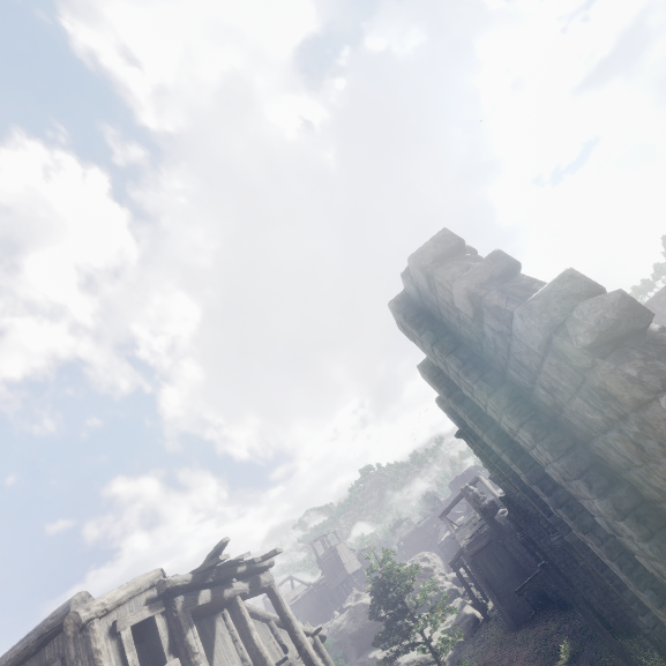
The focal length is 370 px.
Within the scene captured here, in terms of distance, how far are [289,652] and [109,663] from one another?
859cm

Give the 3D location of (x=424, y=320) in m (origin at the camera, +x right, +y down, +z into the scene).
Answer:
(1.78, -0.23, 7.14)

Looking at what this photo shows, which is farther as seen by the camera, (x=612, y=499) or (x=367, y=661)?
(x=367, y=661)

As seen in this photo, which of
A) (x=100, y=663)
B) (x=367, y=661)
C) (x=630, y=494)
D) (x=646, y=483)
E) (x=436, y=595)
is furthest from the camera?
(x=436, y=595)

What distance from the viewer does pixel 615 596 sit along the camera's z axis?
1167 cm

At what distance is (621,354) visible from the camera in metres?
3.22

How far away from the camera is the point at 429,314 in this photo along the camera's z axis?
707 cm

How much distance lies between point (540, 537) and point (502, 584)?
36.1 ft

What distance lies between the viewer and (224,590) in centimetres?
1003

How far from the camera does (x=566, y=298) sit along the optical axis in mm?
3774

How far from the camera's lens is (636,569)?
25.0ft

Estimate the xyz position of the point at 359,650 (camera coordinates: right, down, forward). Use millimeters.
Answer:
(2381, 27915, 31386)

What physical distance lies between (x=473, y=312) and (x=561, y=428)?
2.43m

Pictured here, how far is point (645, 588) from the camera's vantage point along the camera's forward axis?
24.5 feet

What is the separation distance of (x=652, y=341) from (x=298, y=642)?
13.1 m

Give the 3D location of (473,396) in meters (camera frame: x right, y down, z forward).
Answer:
(2.73, 1.24, 7.07)

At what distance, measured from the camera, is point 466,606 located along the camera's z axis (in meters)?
30.8

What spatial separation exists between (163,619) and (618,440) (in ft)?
32.2

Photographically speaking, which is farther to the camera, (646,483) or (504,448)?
(504,448)

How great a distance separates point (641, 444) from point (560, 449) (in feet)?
5.77

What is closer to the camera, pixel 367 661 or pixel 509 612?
pixel 509 612

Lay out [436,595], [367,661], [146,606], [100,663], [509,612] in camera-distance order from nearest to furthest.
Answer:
[100,663], [146,606], [509,612], [367,661], [436,595]

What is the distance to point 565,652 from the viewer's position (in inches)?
672
